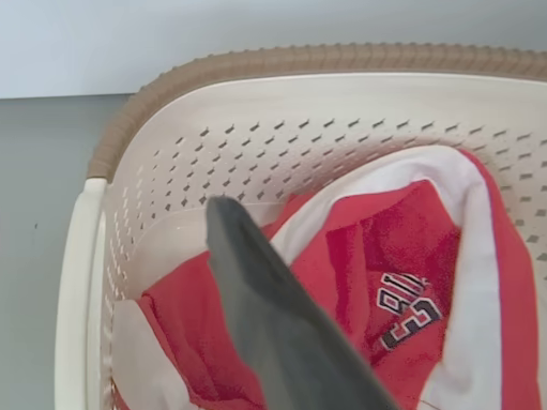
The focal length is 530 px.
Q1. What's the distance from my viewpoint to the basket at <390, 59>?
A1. 9.2 inches

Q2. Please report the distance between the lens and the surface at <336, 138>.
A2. 10.6 inches

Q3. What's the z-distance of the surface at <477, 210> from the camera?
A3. 11.5 inches

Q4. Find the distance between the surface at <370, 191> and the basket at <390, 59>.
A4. 2.7 inches

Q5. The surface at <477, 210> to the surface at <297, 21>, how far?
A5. 4.9 inches

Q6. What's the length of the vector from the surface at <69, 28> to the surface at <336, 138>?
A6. 5.6 inches

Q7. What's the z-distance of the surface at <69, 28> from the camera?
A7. 9.5 inches

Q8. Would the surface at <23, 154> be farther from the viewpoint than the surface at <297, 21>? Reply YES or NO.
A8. YES

